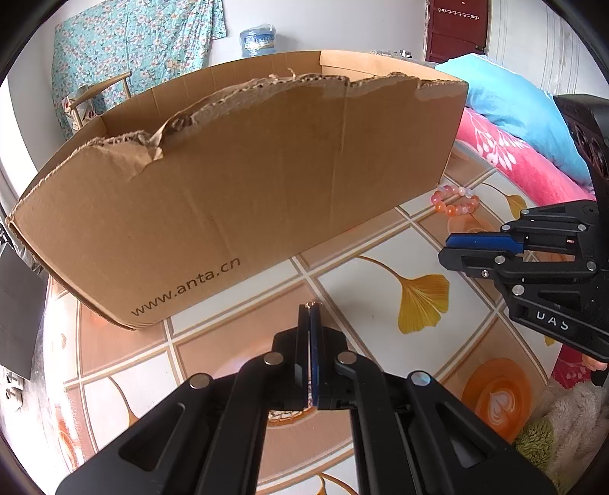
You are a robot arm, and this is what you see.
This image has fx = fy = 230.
Input: How far off is point (393, 237) from point (297, 359) in centimeters? No need to be exact.
Output: Roughly 12 centimeters
Input: 4.6 centimeters: is point (297, 359) farther than that from the camera? Yes or no?
Output: Yes
Input: Looking at this photo, what's the depth of point (333, 349) in centimeters? No need to be exact.
Output: Roughly 8 centimeters
Input: the depth at point (117, 257) in centimeters? No need to be exact.
Output: Roughly 8 centimeters
Input: How far is point (356, 136) from me, looking through this camera in centimeters? No need to be exact.
Output: Roughly 11 centimeters
Input: How do point (487, 199) and point (343, 261) compare, which is closer to the camera?
Output: Point (343, 261)
